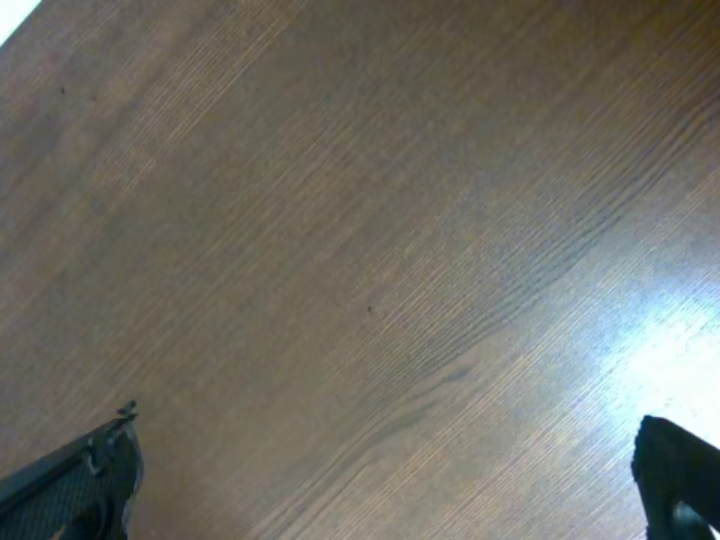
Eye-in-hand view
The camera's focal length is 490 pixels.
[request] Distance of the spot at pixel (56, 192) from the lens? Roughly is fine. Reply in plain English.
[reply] 38 cm.
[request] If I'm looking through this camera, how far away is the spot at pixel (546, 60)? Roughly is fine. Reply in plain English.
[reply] Roughly 35 cm from the viewpoint.
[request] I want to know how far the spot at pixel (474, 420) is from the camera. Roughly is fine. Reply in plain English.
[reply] Somewhere near 36 cm.
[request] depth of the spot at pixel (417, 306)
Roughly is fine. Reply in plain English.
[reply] The depth is 36 cm.
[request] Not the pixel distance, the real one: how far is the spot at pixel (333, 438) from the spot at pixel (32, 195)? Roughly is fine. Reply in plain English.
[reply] About 30 cm, straight-line.
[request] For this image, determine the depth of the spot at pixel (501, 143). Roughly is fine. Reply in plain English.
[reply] About 35 cm.
